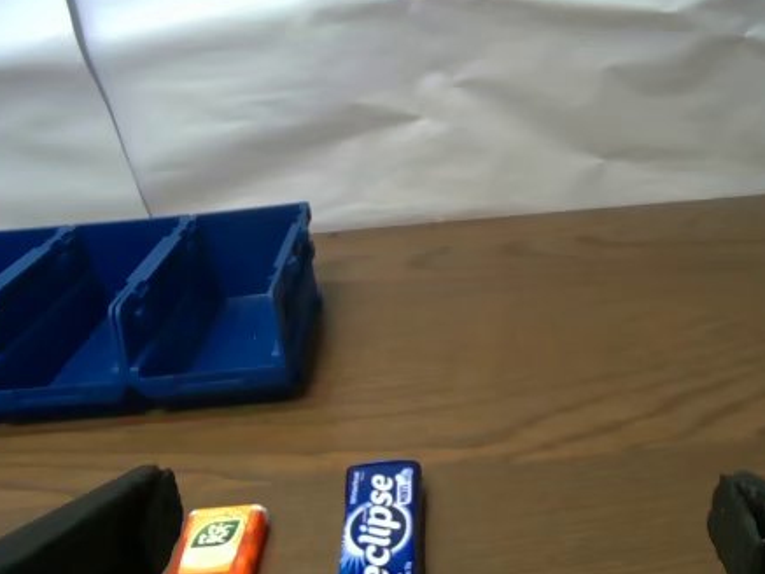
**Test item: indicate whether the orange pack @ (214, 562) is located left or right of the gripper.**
Left.

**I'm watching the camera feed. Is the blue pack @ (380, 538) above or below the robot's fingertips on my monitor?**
Below.

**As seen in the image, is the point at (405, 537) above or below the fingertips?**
Below.

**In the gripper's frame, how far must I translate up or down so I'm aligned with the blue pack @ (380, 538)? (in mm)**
143 millimetres down.

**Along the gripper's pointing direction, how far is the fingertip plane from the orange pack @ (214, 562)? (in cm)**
Approx. 9.6 centimetres.

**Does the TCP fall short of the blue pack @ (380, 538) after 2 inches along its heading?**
Yes.

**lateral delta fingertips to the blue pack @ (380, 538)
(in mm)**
33 millimetres to the left.

